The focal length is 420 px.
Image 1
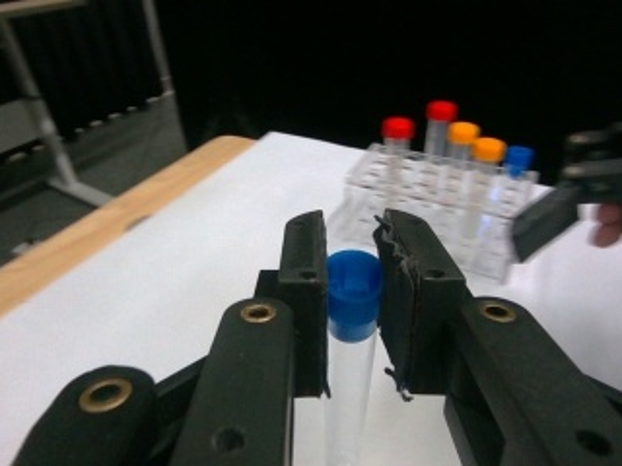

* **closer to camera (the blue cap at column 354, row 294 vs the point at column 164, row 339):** blue cap at column 354, row 294
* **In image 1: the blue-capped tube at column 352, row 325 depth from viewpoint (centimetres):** 9.2
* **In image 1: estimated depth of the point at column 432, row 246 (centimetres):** 8.6
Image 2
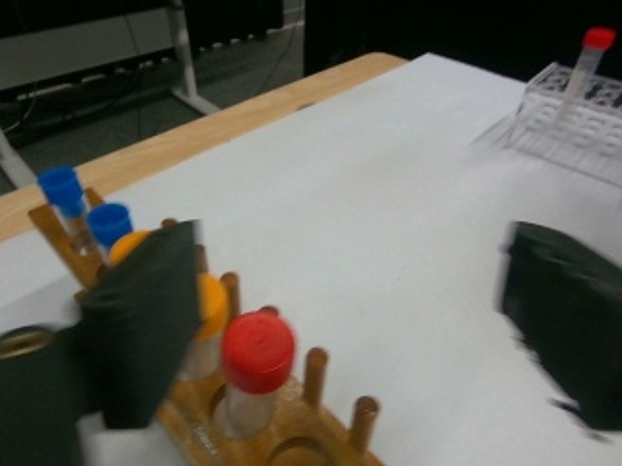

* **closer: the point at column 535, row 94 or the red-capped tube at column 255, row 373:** red-capped tube at column 255, row 373
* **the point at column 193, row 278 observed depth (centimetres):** 8.5
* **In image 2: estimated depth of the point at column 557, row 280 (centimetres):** 7.2
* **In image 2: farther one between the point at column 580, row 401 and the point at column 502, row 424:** point at column 502, row 424
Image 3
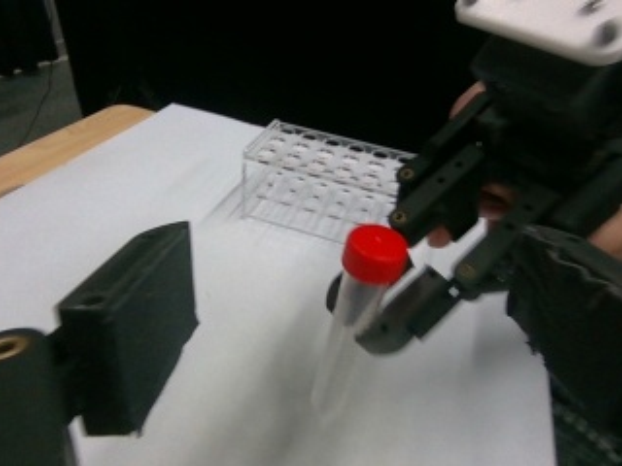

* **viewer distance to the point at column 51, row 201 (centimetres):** 40.7
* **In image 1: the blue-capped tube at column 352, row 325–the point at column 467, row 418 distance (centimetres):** 3.0
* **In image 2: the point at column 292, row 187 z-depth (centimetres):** 39.4
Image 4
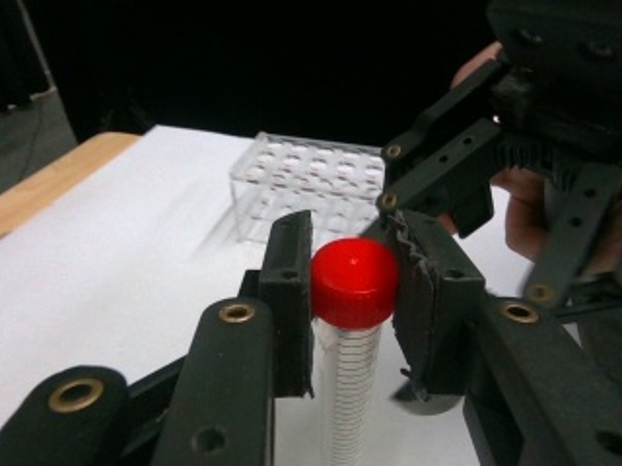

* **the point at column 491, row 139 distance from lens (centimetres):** 15.1
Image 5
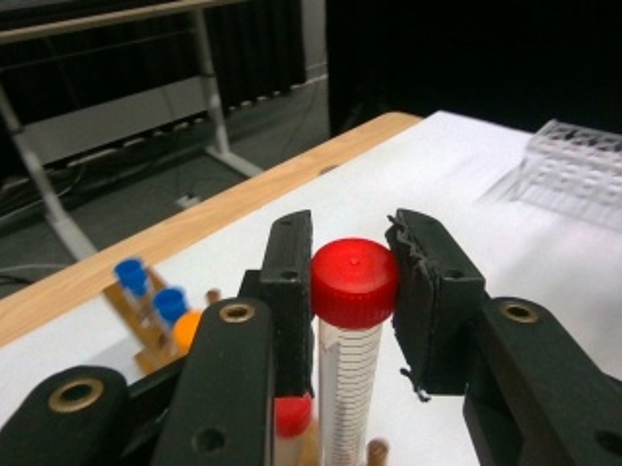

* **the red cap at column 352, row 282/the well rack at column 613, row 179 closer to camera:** red cap
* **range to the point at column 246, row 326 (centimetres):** 6.7
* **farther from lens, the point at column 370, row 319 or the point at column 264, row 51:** point at column 264, row 51
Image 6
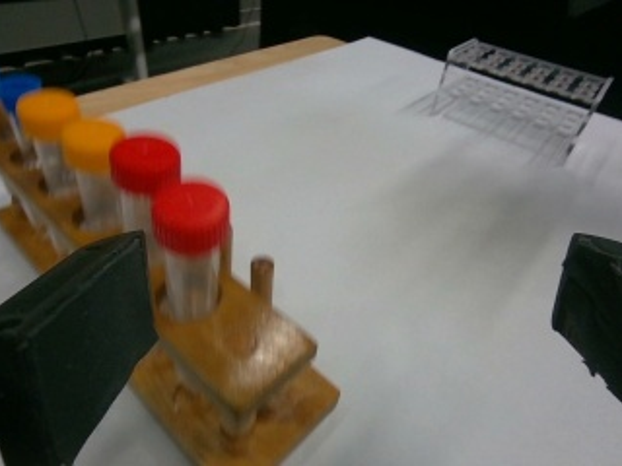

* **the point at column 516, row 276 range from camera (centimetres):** 29.9
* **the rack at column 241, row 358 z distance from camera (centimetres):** 13.2
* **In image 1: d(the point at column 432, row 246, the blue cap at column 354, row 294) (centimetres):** 2.0
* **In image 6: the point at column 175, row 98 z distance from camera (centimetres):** 46.0
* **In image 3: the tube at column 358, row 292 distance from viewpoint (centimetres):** 14.6
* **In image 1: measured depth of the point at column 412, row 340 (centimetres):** 7.7
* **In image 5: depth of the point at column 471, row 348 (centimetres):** 7.5
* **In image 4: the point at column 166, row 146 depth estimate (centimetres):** 54.0
